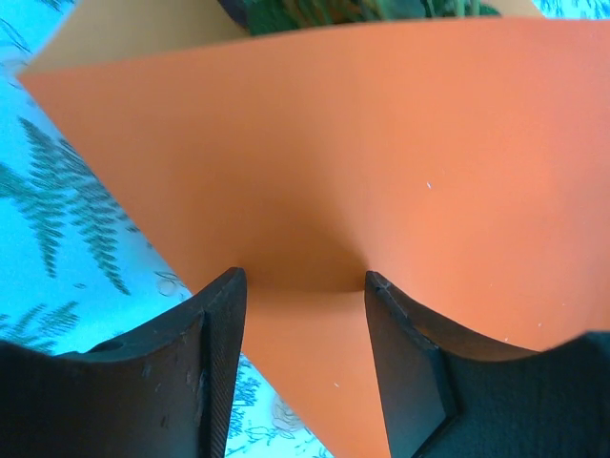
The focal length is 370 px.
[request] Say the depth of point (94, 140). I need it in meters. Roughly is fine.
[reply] approx. 0.14 m
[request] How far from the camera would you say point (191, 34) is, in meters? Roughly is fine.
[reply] approx. 0.17 m
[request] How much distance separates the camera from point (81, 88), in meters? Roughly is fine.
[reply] approx. 0.13 m
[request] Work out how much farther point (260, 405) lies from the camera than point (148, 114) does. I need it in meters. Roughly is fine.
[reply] approx. 0.05 m
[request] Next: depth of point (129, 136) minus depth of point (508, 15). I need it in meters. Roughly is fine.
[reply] approx. -0.13 m
